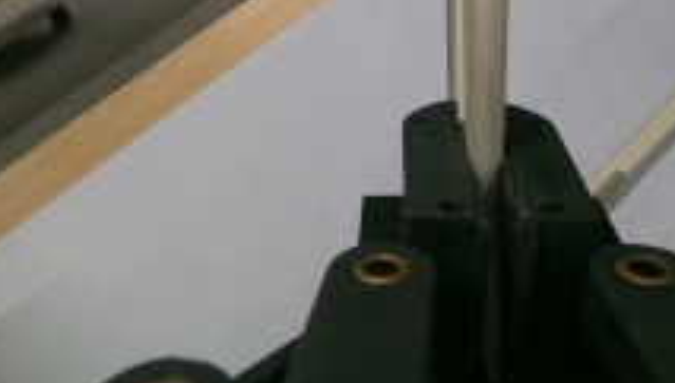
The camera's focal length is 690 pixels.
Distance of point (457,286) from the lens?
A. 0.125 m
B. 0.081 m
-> B. 0.081 m
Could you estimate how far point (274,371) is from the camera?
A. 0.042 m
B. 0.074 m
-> B. 0.074 m
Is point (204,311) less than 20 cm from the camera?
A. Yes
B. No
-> B. No
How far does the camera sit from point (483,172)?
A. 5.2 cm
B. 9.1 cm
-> B. 9.1 cm
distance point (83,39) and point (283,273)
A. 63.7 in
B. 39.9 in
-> A. 63.7 in
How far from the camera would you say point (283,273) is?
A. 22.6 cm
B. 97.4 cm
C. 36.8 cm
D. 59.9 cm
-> C. 36.8 cm
